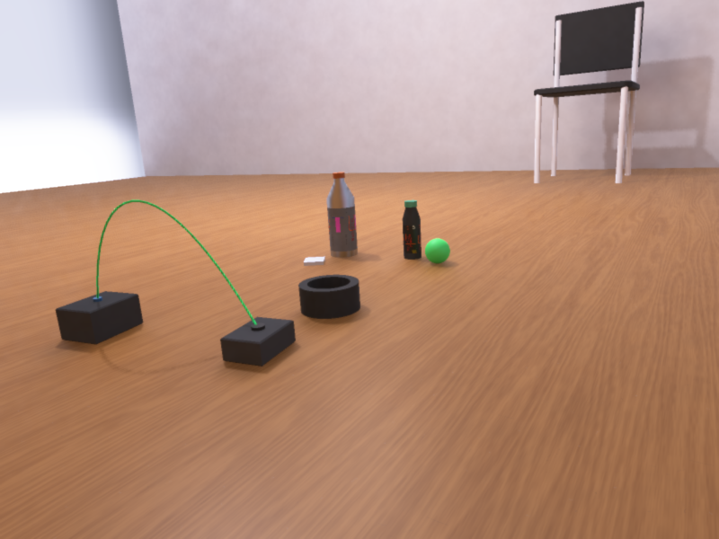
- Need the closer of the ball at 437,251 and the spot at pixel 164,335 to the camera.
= spot at pixel 164,335
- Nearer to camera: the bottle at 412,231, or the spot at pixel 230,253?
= bottle at 412,231
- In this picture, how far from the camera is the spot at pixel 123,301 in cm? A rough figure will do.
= 86
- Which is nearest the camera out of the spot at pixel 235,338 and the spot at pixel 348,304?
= spot at pixel 235,338
